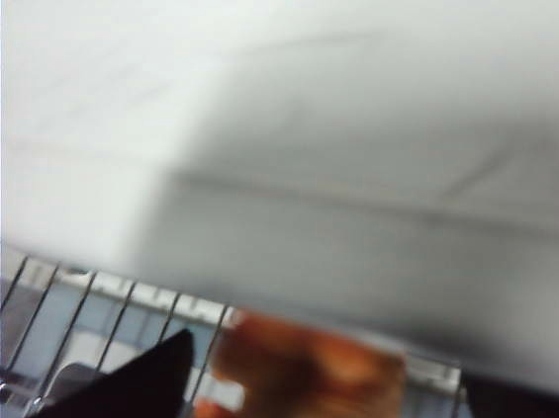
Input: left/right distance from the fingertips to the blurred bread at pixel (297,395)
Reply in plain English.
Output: Roughly 0.3 inches left for the blurred bread at pixel (297,395).
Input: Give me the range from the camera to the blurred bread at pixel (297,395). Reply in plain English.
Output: 4.0 inches.
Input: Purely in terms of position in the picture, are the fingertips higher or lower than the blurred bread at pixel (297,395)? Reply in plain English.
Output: The fingertips are higher in the picture.
